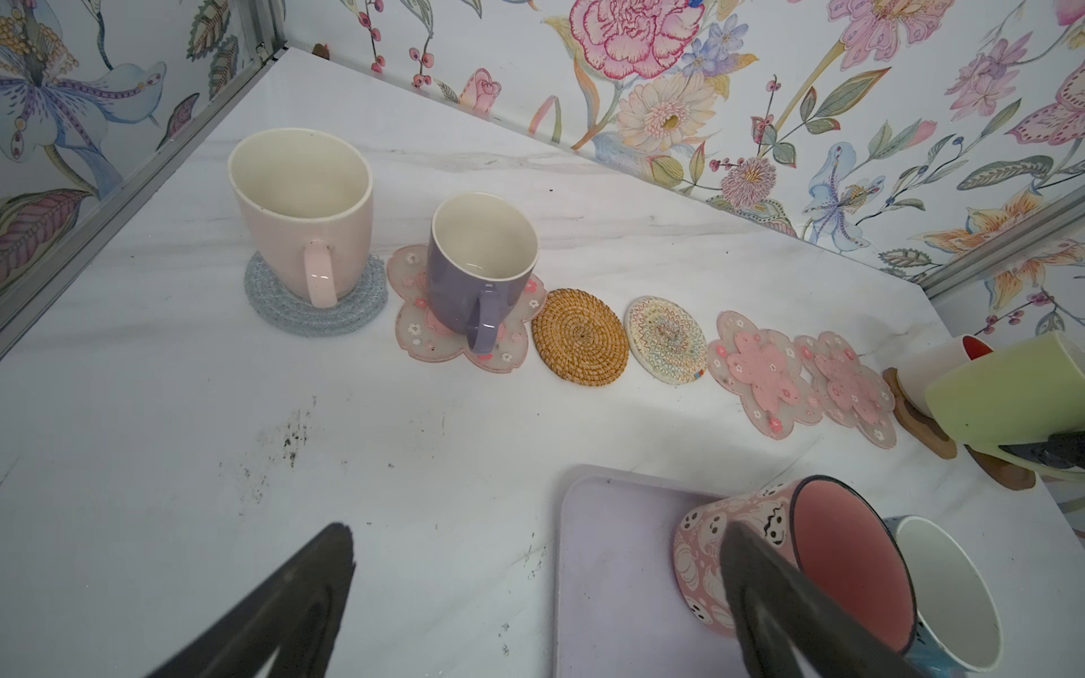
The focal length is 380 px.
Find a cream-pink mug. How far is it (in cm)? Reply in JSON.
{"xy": [299, 175], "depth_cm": 27.7}
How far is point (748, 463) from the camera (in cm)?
38.2
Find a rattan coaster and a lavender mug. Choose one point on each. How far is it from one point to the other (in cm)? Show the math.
Rattan coaster: at (578, 333), depth ≈ 39.1 cm
Lavender mug: at (476, 224), depth ≈ 33.4 cm
Offset in the image plane ≈ 13.0 cm
Depth offset = 39.1 − 33.4 = 5.7 cm
Straight-line distance = √(offset in the image plane² + depth offset²) = √(13.0² + 5.7²) = 14.2 cm
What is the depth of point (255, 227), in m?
0.238
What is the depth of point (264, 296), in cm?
30.1
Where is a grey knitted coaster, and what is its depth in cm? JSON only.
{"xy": [280, 307], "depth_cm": 30.2}
